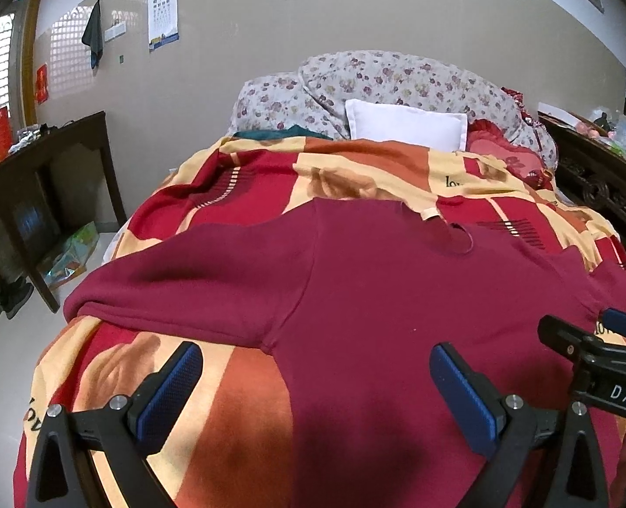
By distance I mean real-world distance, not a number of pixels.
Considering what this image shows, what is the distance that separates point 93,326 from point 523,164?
1141mm

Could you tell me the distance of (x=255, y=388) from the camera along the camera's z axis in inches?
7.36

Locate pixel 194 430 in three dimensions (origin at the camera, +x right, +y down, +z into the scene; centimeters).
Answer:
(-8.8, 12.9, 15.2)

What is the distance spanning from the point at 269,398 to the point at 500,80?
1.529 meters

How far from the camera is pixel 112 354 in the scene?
0.633 feet

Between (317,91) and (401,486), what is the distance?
96.8 cm

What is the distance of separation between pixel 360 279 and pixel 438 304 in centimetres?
7.8

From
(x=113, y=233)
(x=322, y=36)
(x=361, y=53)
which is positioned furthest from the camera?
(x=113, y=233)

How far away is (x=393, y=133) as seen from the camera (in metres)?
0.728

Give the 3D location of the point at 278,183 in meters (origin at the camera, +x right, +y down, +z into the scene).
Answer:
(-0.053, -0.108, 0.399)

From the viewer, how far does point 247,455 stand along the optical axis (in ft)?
0.478

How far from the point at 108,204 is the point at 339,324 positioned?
6.015 ft

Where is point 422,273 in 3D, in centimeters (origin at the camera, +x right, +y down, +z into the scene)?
(10.8, 1.9, 24.9)

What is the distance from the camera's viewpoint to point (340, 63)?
749 mm

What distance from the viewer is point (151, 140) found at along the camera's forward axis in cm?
118.5

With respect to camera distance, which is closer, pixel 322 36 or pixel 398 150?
pixel 398 150

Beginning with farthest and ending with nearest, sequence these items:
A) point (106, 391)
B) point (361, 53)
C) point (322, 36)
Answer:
1. point (322, 36)
2. point (361, 53)
3. point (106, 391)

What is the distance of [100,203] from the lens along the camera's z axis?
1.364m

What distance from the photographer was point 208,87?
102.8cm

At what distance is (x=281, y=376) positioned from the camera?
7.63 inches

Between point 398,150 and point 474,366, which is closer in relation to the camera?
point 474,366

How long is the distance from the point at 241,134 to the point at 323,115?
290mm

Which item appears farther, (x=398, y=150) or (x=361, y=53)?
(x=361, y=53)
